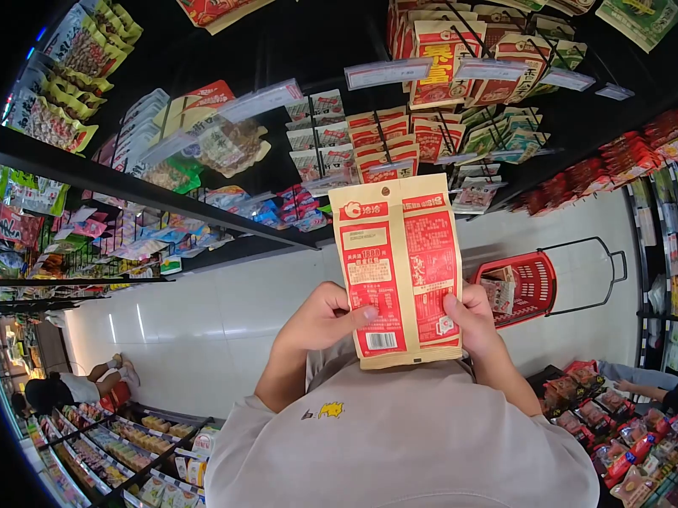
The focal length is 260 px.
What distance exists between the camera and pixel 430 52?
1.085 ft

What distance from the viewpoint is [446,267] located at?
0.269 metres

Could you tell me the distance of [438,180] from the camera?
26.9 centimetres

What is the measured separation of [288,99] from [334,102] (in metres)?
0.510

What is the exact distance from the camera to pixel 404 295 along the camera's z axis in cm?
27.6

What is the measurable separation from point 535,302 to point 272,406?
1.410 m

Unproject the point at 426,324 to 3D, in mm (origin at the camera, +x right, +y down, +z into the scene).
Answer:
(99, 81, 281)

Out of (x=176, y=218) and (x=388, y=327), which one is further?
(x=176, y=218)

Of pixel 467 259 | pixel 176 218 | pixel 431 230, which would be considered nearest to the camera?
pixel 431 230

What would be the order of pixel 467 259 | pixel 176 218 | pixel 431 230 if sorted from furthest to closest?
pixel 467 259, pixel 176 218, pixel 431 230

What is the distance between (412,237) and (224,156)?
1.424 feet

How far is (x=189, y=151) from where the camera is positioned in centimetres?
44.0

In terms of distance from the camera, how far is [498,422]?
0.190 metres

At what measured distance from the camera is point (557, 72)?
0.651 ft

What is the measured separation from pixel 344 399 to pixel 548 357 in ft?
6.817

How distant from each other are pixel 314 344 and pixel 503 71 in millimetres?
435

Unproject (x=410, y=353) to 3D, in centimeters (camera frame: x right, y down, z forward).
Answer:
(8.8, 12.7, 30.4)

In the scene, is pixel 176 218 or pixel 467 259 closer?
pixel 176 218

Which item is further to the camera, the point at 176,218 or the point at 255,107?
the point at 176,218

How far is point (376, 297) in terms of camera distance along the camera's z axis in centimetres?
29.0

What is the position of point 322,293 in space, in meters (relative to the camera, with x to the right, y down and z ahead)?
(-0.020, 0.047, 0.307)

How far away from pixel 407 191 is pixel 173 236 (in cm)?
98.1

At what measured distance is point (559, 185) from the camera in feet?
2.075
